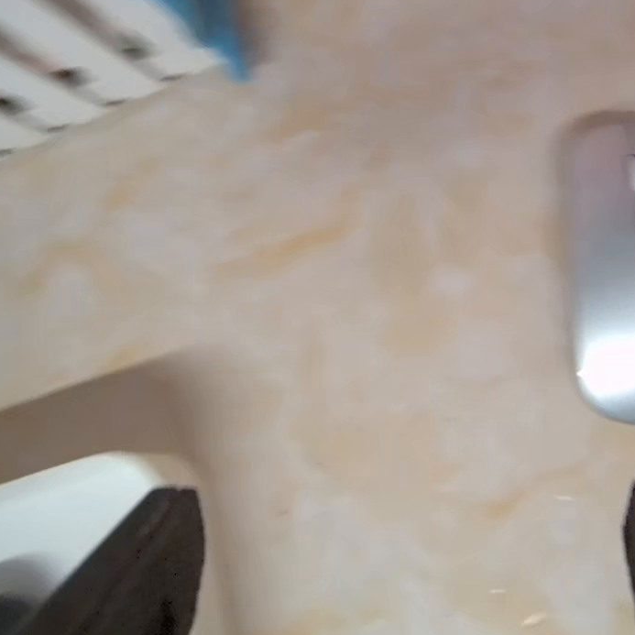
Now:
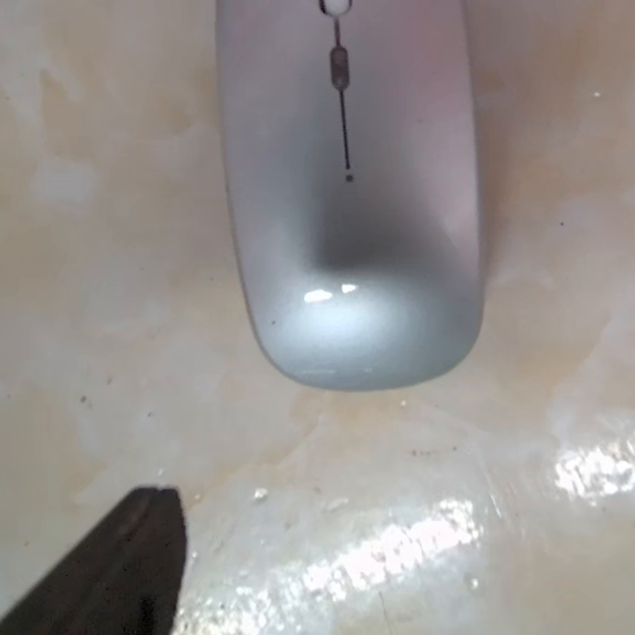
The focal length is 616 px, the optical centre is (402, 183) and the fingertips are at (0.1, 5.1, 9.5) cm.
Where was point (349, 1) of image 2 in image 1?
out of view
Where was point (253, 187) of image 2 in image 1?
[586, 286]
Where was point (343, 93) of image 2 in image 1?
out of view
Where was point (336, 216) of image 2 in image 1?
out of view
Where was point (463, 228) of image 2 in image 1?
out of view
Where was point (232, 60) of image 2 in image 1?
[574, 213]
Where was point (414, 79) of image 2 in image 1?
out of view
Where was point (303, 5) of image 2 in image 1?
[617, 186]
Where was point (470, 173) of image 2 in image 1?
out of view
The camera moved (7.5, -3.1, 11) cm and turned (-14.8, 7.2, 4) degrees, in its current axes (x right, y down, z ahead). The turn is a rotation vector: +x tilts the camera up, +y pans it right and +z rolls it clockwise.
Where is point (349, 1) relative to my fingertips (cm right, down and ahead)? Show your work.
Match in image 1: out of view, so can't triangulate
Depth by eye ≈ 13.4 cm
Right of the camera ≈ -1.1 cm
Down from the camera ≈ -3.7 cm
Offset = (right, down, depth) - fingertips = (-1.1, -3.7, 13.4) - (0.1, 5.1, 9.5) = (-1.2, -8.8, 3.9) cm
Is that point where the fingertips would close? no
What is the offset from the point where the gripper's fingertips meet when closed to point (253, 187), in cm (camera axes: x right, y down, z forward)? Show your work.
Match in image 1: (586, 286)
Lens distortion: small
Without the rotation = (586, 286) rotated by (14.8, -7.2, -4) degrees = (504, 115)
Disparity in x = 504 - 253 = 251 px
Pixels from centre = 504 - 402 = 102 px
Depth = (focal length * move right - pixels from centre * move ahead) / disparity = (616 * 7.5 - 102 * 11) / 251 = (4620 - 1122) / 251 = 3498 / 251 = 13.9 cm
Right of the camera = (x - centre x) * depth / focal length = (253 - 402) * 13.9 / 616 = -3.4 cm
Down from the camera = (y - centre y) * depth / focal length = (187 - 183) * 13.9 / 616 = 0.1 cm
Offset = (right, down, depth) - fingertips = (-3.4, 0.1, 13.9) - (0.1, 5.1, 9.5) = (-3.5, -5.0, 4.4) cm
Is that point where the fingertips would close? no
